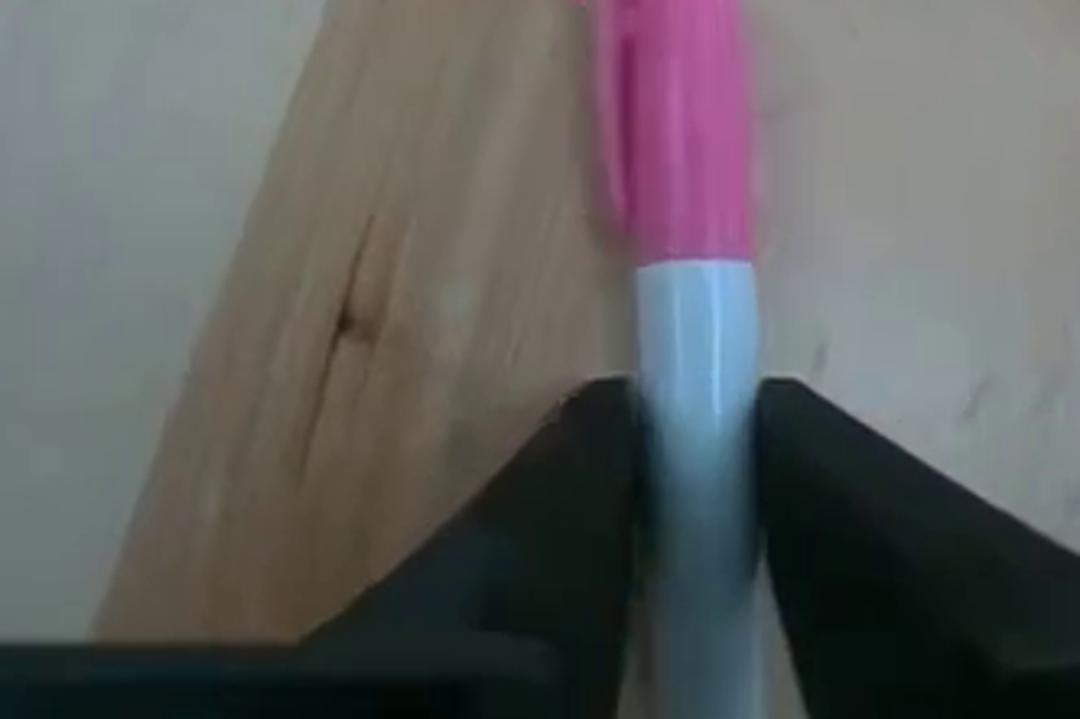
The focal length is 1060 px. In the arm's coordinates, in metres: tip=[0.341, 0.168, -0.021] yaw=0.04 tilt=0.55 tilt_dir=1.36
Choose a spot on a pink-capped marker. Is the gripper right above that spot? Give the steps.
Pink-capped marker: pixel (668, 53)
Where the gripper would land: (693, 413)
Offset right in the picture ≈ -0.006 m
Offset up in the picture ≈ 0.032 m
Picture right, in the arm's axes = (cos(yaw), sin(yaw)) = (cos(0.04), sin(0.04)) = (0.999, 0.040)
Picture up, in the arm's axes = (-sin(yaw), cos(yaw)) = (-0.040, 0.999)
Move = offset right × picture right + offset up × picture up = -0.006 × (0.999, 0.040) + 0.032 × (-0.040, 0.999) = (-0.007, 0.032) m
Goal = tip + move = (0.341, 0.168) + (-0.007, 0.032) = (0.334, 0.200) m
Distance to move = √((-0.007)² + 0.032²) = 0.033 m
Lined up (within 0.02 m)? 0.033 ≥ 0.02, so no
